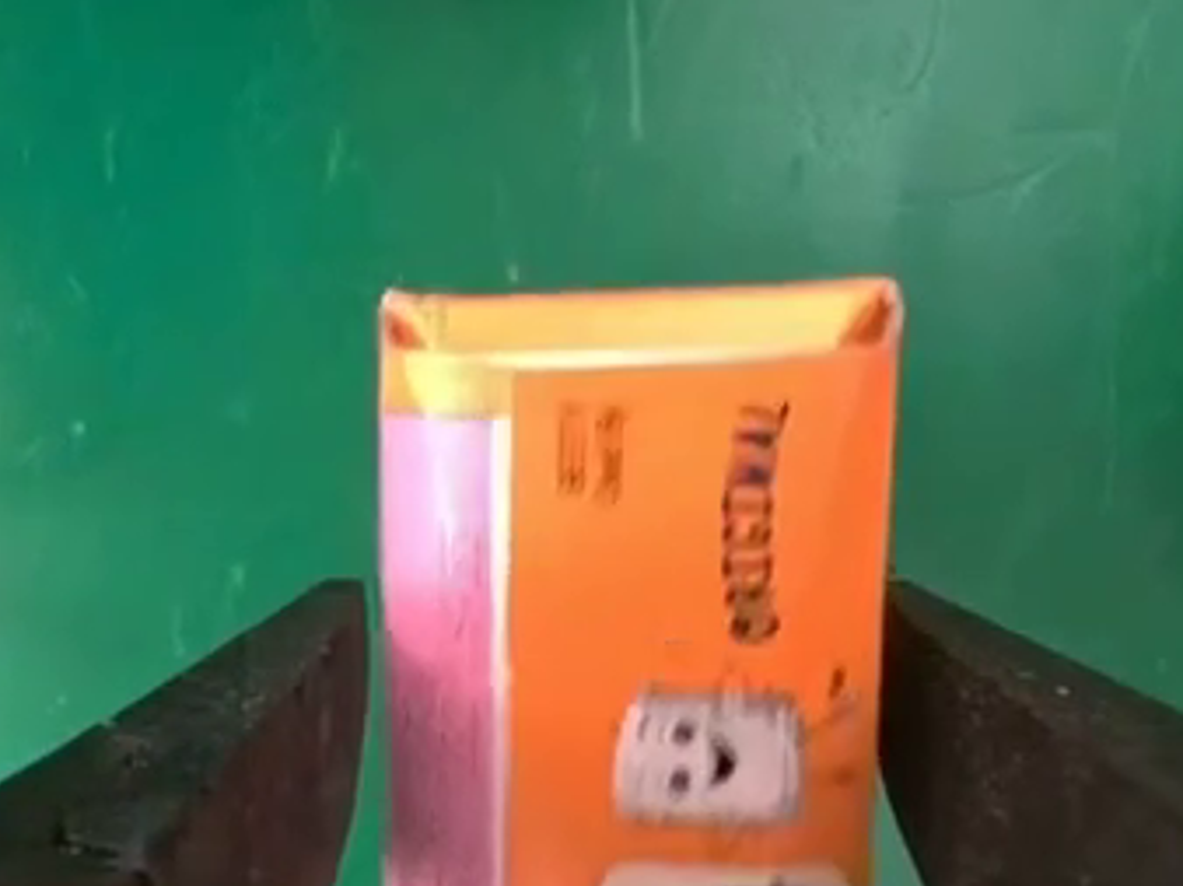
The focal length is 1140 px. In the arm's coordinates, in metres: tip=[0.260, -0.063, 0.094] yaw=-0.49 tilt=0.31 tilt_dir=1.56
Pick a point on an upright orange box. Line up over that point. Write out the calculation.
Upright orange box: pixel (663, 670)
Spot straight below the gripper: (618, 628)
Error right in the image ≈ 0.004 m
Error up in the image ≈ 0.002 m
Image right, in the arm's axes = (cos(yaw), sin(yaw)) = (cos(-0.49), sin(-0.49)) = (0.882, -0.471)
Image up, in the arm's axes = (-sin(yaw), cos(yaw)) = (0.471, 0.882)
Move = error right × image right + error up × image up = 0.004 × (0.882, -0.471) + 0.002 × (0.471, 0.882) = (0.004, 0.000) m
Goal = tip + move = (0.260, -0.063) + (0.004, 0.000) = (0.264, -0.063) m
Length of the move = √(0.004² + 0.000²) = 0.004 m
Already lined up (within 0.02 m)? 0.004 < 0.02, so yes
